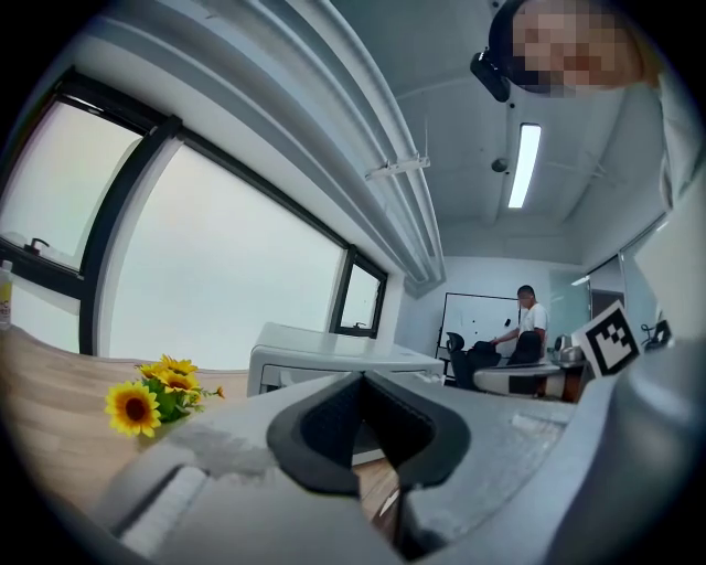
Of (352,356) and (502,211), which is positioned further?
(502,211)

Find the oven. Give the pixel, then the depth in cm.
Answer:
(320,353), 25.6 cm

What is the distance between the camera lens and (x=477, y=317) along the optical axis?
2.159 meters

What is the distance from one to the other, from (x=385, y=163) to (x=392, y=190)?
8.93 inches

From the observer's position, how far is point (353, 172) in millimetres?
1020

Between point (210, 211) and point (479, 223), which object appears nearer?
point (210, 211)

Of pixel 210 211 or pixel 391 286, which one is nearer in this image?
pixel 210 211

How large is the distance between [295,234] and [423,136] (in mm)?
1899

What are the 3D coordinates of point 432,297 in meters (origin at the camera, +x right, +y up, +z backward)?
(1.385, -0.228, -2.809)

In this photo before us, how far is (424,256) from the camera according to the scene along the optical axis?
211.9cm

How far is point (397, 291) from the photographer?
2.276m

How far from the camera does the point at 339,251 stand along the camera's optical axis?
1664 millimetres

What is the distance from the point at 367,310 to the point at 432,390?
2.113 meters

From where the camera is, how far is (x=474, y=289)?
243.4cm

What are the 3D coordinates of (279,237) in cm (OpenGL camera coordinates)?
(-54.8, 33.9, -110.8)

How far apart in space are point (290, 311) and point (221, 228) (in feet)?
2.431

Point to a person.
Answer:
(527, 326)

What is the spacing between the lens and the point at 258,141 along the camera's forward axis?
59.7 cm

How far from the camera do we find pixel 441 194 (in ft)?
7.772
